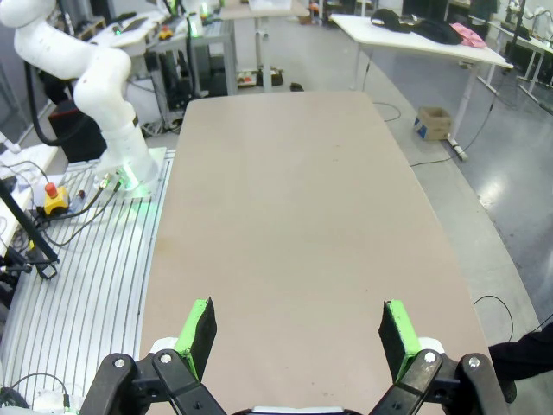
- range delta the bare beige tabletop located at (295, 199) minus the point at (188, 380) (centimetres): 59
- the point at (511, 33) camera depth (centimetres): 272
- which nearer the point at (429, 51) vs the point at (109, 40): point at (429, 51)
- depth to the point at (210, 174) (centimetres): 74
